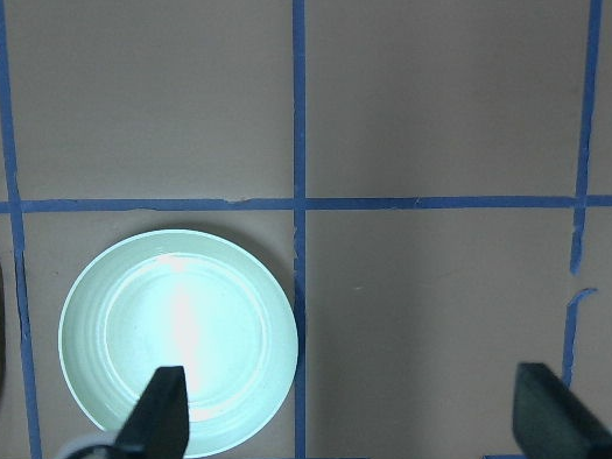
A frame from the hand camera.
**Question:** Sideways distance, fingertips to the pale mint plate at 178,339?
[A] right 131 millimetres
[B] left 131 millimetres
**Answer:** B

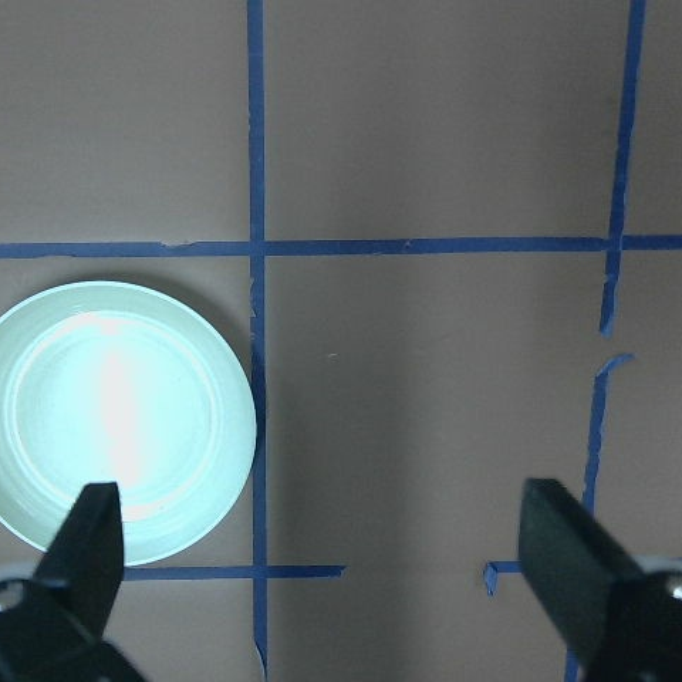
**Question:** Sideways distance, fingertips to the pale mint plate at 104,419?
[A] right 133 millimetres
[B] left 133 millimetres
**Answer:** B

